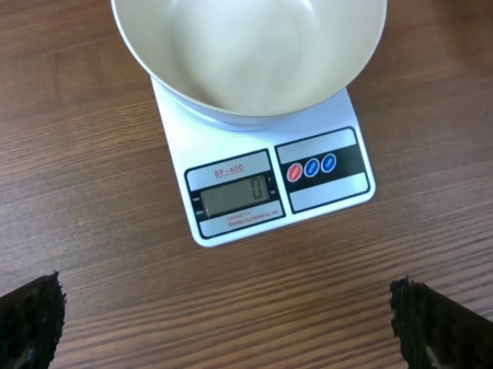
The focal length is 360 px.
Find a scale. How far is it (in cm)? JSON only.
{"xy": [265, 177], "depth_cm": 27.8}
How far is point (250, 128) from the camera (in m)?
0.27
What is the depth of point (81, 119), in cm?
29.5
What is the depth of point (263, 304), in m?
0.28
